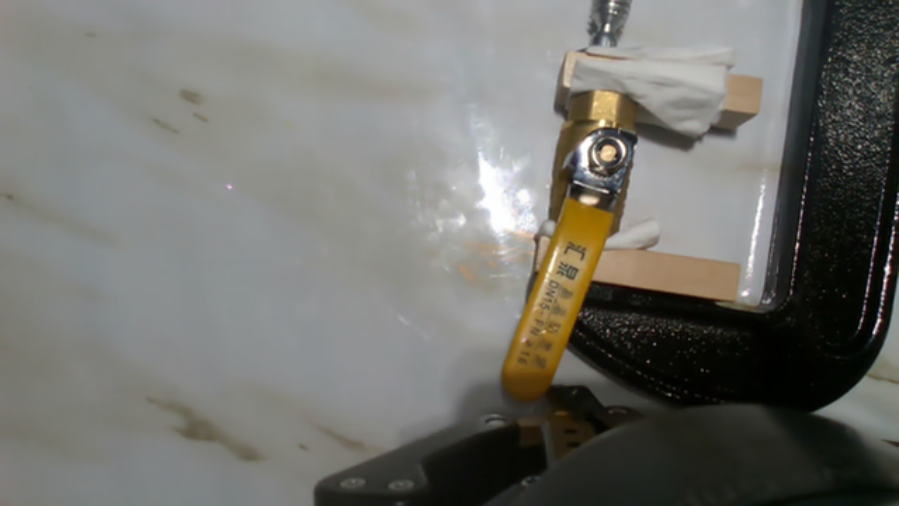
Looking at the picture, what's the actual width of the yellow lever handle, in cm? Answer in JSON.
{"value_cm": 1.7}
If you measured the yellow lever handle with a tape, what would you get along its longest side, in cm? Answer in JSON.
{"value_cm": 7.2}
What's the distance from my viewpoint to the yellow lever handle, in cm? Answer in JSON.
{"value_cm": 21.7}
